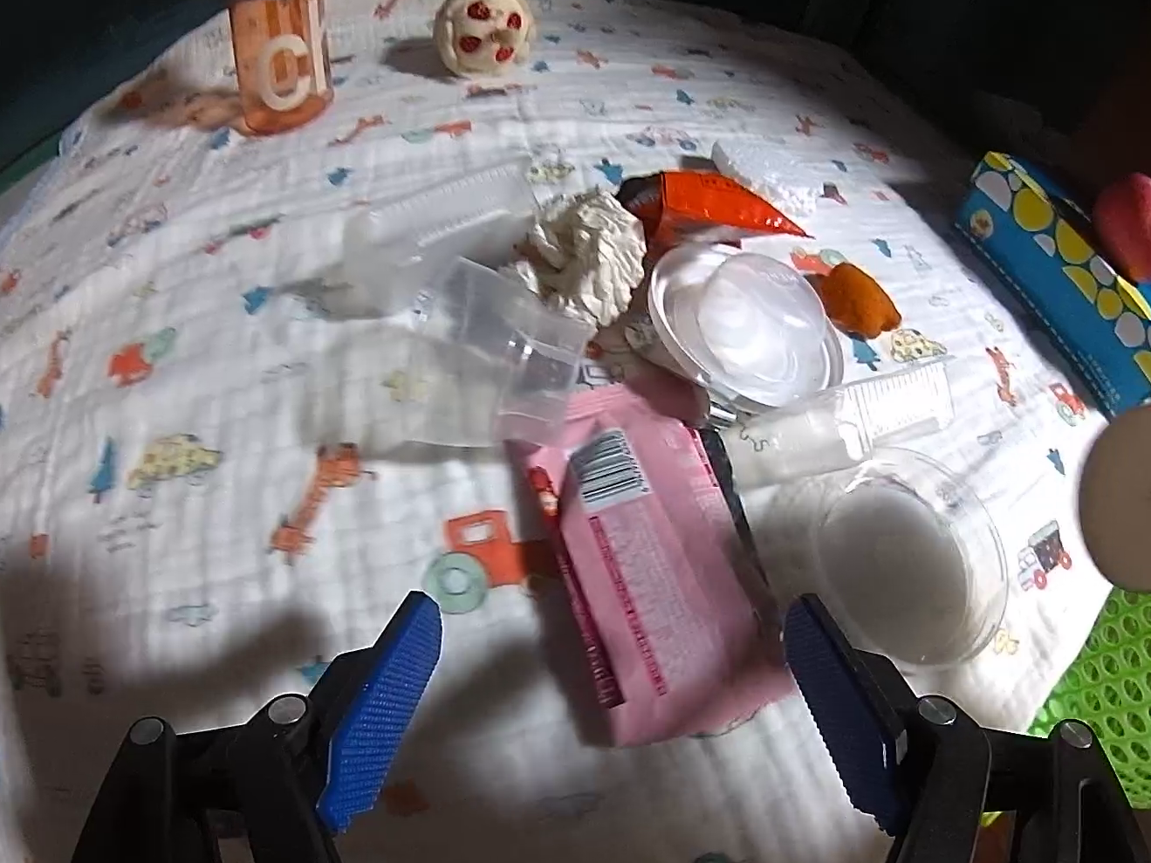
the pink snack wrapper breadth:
5.7cm.
